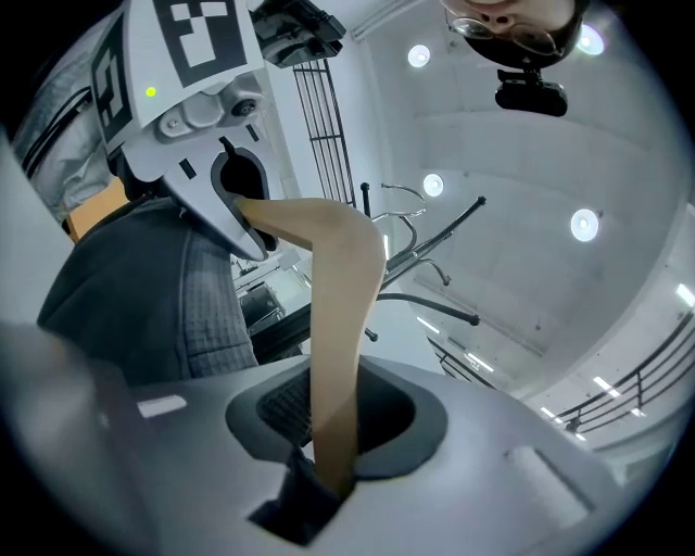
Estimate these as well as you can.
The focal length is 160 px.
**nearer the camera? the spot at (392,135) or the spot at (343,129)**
spot at (343,129)

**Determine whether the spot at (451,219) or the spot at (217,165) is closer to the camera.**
spot at (217,165)

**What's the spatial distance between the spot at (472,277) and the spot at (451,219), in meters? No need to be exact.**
1.8

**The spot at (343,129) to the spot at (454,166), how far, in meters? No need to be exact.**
2.7

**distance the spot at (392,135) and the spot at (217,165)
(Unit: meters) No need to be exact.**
4.8

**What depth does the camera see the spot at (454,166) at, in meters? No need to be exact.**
3.1

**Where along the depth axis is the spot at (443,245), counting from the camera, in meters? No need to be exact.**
4.3

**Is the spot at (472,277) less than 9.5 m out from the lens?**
Yep

